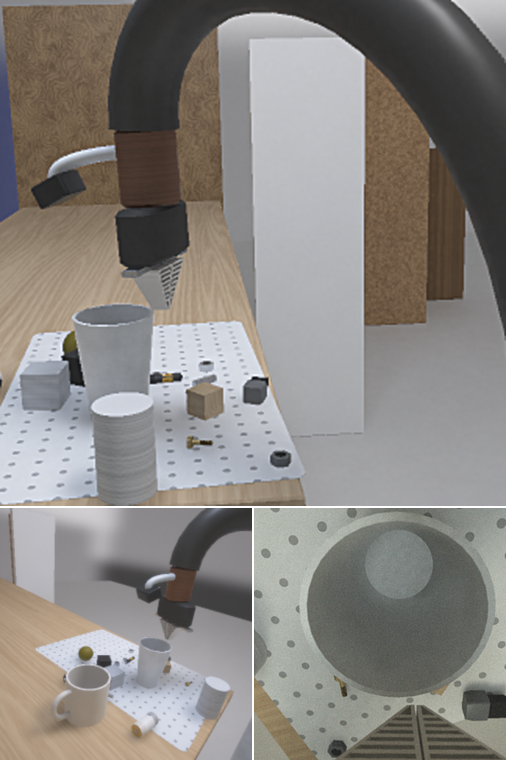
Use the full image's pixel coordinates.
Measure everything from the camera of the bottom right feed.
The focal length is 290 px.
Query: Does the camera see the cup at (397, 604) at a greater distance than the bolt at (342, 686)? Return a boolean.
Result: false
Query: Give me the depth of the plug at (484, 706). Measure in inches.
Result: Somewhere near 9.6in.
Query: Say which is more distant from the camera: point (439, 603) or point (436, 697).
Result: My answer is point (436, 697).
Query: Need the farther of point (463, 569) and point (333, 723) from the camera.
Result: The farther one is point (333, 723).
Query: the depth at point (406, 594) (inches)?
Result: Maybe 8.8in.
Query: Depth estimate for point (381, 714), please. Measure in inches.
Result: Roughly 11.0in from the viewpoint.
